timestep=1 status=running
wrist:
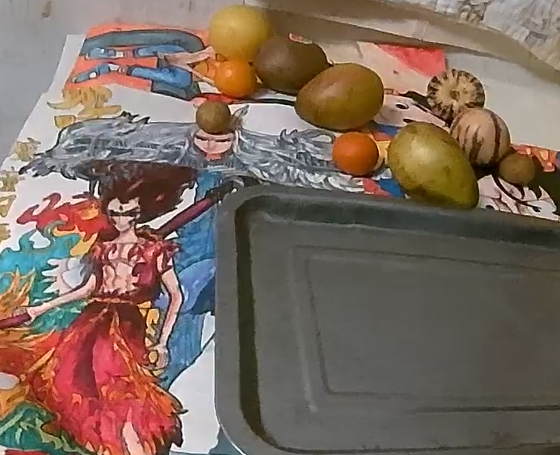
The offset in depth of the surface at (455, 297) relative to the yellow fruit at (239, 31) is -0.19 meters.
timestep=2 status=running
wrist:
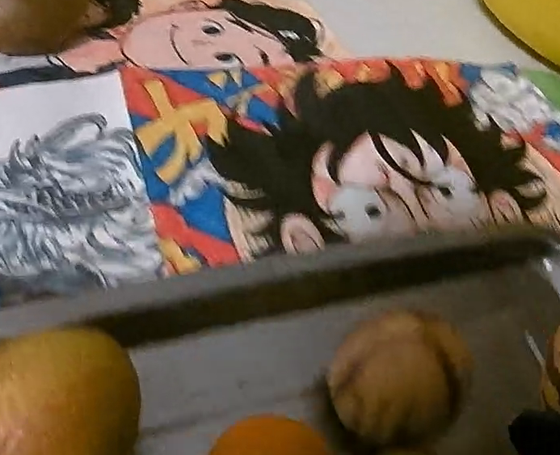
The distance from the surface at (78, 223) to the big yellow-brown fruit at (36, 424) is 0.11 meters.
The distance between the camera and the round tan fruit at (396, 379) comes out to 0.18 meters.
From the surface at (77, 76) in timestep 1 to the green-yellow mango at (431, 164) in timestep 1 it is 0.31 meters.
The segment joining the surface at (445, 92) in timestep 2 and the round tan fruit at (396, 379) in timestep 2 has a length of 0.22 meters.
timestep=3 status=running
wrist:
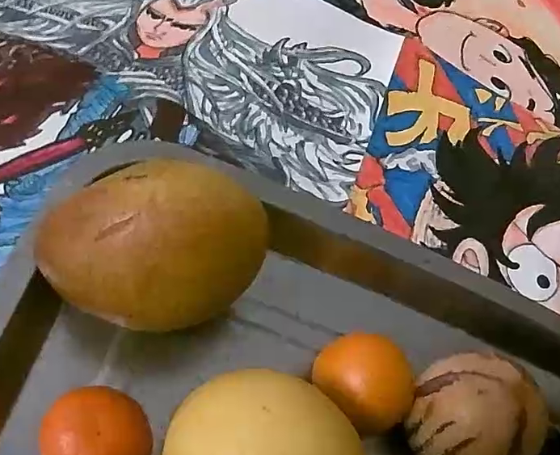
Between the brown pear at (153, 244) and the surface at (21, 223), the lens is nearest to the brown pear at (153, 244).
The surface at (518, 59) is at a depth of 0.35 meters.
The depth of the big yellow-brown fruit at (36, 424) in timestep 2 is 0.14 meters.
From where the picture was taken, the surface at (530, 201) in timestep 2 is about 0.31 meters away.
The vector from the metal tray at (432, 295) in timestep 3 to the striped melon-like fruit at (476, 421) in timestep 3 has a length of 0.07 meters.
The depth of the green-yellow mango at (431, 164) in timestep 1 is 0.40 meters.
